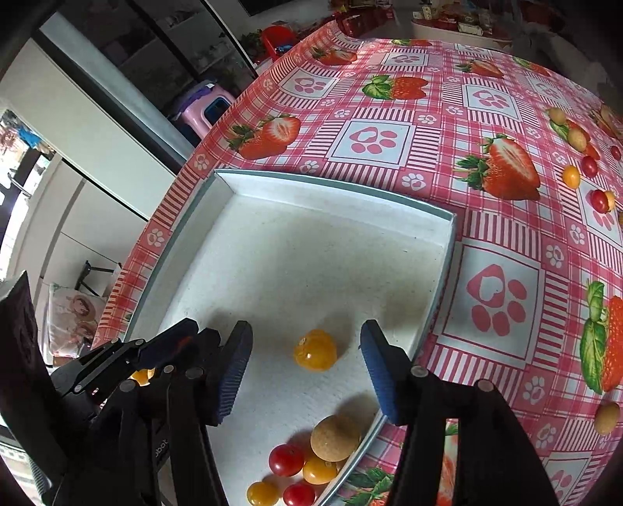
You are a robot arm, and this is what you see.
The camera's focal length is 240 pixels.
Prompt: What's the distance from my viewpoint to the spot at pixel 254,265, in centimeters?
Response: In camera coordinates, the spot at pixel 254,265 has a depth of 18.4 centimeters.

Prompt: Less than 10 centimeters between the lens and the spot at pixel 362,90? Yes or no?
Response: No.

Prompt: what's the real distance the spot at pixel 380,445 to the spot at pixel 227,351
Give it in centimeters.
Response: The estimated distance from the spot at pixel 227,351 to the spot at pixel 380,445 is 10.4 centimeters.

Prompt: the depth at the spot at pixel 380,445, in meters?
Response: The spot at pixel 380,445 is at a depth of 0.106 meters.

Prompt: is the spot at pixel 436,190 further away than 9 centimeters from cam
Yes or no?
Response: Yes.

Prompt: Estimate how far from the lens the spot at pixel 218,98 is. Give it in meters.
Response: The z-distance from the camera to the spot at pixel 218,98 is 1.006 meters.

